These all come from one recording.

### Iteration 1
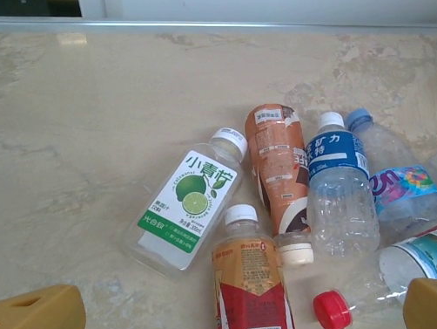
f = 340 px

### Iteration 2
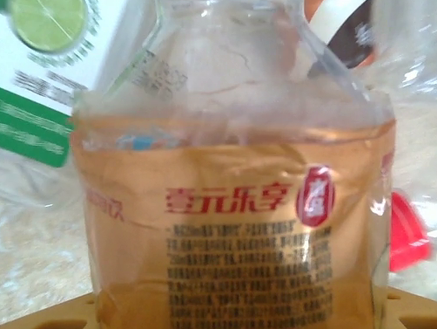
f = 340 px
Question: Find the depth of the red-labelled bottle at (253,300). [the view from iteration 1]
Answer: I'd say 247 mm.

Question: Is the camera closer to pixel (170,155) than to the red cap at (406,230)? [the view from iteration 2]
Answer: Yes


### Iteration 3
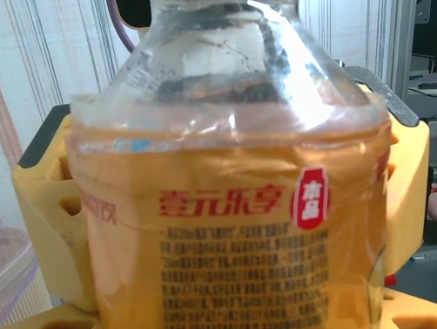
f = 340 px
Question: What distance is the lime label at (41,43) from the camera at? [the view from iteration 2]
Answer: 108 mm from the camera.


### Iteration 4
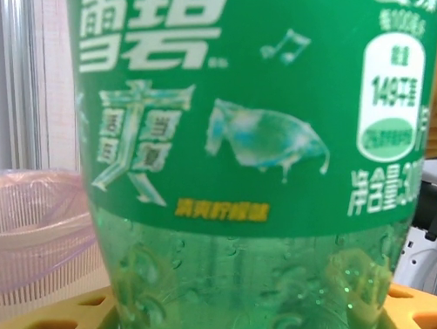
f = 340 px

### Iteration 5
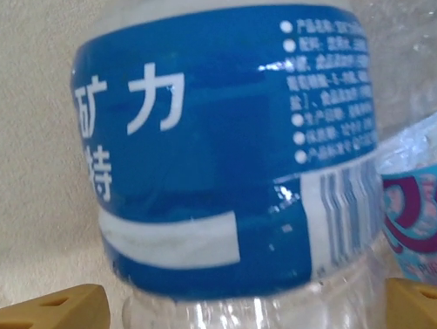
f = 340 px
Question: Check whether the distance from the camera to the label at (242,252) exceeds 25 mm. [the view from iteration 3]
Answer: Yes

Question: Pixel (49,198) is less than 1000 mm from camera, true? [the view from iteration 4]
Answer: Yes

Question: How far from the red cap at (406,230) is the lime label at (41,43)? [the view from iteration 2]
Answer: 145 mm or so.

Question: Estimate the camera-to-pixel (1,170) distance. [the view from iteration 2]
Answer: It's about 154 mm away.

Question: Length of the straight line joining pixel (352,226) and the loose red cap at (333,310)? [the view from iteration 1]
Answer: About 74 mm, straight-line.

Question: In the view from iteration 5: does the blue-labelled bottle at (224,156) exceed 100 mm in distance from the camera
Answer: No

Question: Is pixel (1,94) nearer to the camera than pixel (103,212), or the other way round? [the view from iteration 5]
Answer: The nearer one is pixel (103,212).

